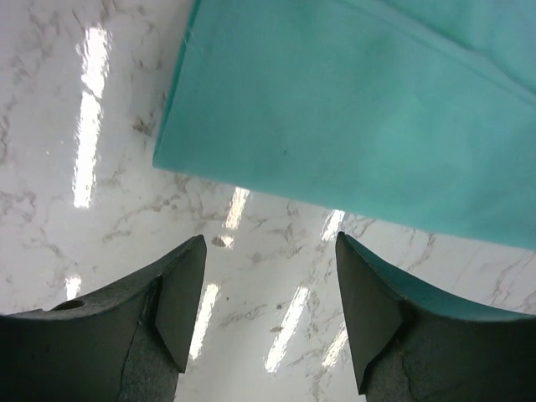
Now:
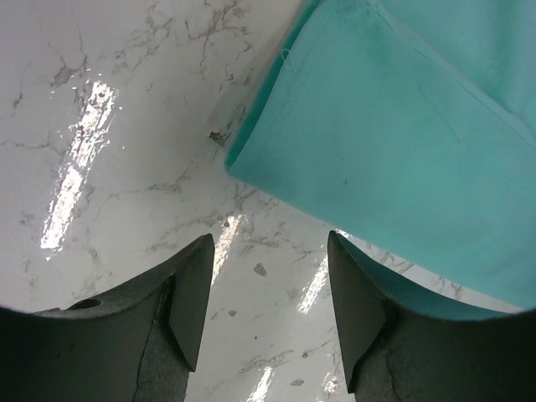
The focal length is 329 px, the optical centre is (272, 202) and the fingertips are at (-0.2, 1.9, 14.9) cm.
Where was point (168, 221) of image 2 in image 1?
[116, 212]
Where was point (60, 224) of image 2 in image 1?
[16, 229]
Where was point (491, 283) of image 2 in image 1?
[463, 225]
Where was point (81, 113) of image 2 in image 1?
out of view
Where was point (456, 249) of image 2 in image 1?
[422, 199]
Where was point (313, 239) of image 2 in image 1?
[265, 208]
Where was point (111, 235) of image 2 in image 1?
[66, 232]
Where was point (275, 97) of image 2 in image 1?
[185, 81]
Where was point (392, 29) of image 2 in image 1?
out of view
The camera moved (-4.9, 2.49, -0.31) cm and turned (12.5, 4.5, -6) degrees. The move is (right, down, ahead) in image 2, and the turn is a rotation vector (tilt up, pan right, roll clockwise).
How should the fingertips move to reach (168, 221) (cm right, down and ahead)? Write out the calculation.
Same point in image 1: (116, 212)
Lens distortion: small
Without the rotation = (116, 212) rotated by (-12.5, -4.5, 6) degrees = (74, 268)
Disparity in x = 74 − 168 = -94 px
Pixels from centre = 74 − 272 = -198 px
Depth = (focal length × move right − pixels from centre × move ahead) / disparity = (329 × (-4.9) − (-198) × (-0.31)) / (-94) = (-1612.1 − 61.38) / (-94) = -1673.48 / (-94) = 17.8 cm
Right of the camera = (x − centre x) × depth / focal length = (168 − 272) × 17.8 / 329 = -5.6 cm
Down from the camera = (y − centre y) × depth / focal length = (221 − 202) × 17.8 / 329 = 1.0 cm
Offset = (right, down, depth) − fingertips = (-5.6, 1.0, 17.8) − (-0.2, 1.9, 14.9) = (-5.4, -0.9, 2.9) cm
Between the fingers? no
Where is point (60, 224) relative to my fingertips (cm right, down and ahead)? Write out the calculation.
Same point in image 1: (16, 229)
Lens distortion: small
Without the rotation = (16, 229) rotated by (-12.5, -4.5, 6) degrees = (-44, 276)
Disparity in x = -44 − 60 = -104 px
Pixels from centre = -44 − 272 = -316 px
Depth = (focal length × move right − pixels from centre × move ahead) / disparity = (329 × (-4.9) − (-316) × (-0.31)) / (-104) = (-1612.1 − 97.96) / (-104) = -1710.06 / (-104) = 16.4 cm
Right of the camera = (x − centre x) × depth / focal length = (60 − 272) × 16.4 / 329 = -10.6 cm
Down from the camera = (y − centre y) × depth / focal length = (224 − 202) × 16.4 / 329 = 1.1 cm
Offset = (right, down, depth) − fingertips = (-10.6, 1.1, 16.4) − (-0.2, 1.9, 14.9) = (-10.4, -0.8, 1.5) cm
Between the fingers? no
